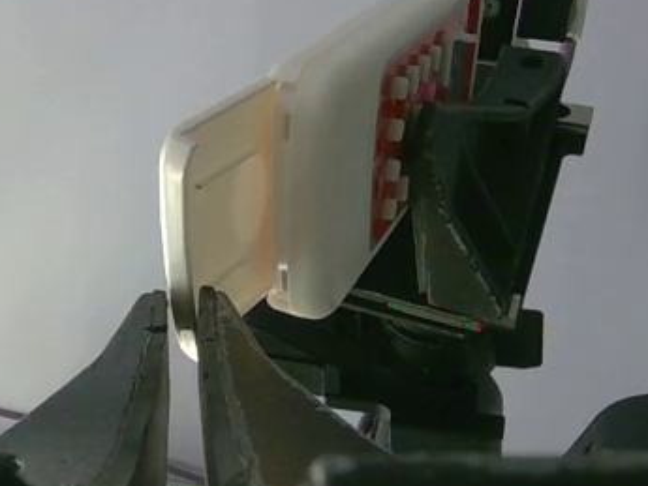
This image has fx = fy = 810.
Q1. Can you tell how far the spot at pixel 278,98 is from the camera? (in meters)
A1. 0.152 m, roughly.

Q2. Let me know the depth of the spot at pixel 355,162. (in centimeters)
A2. 17.3 cm or so.

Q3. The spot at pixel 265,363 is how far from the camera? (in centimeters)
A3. 10.6 cm or so.

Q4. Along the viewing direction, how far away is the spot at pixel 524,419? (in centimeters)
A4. Roughly 73.6 cm.

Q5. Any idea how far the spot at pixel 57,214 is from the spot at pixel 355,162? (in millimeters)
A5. It comes to 648 mm.

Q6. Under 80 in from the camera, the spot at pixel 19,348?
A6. yes

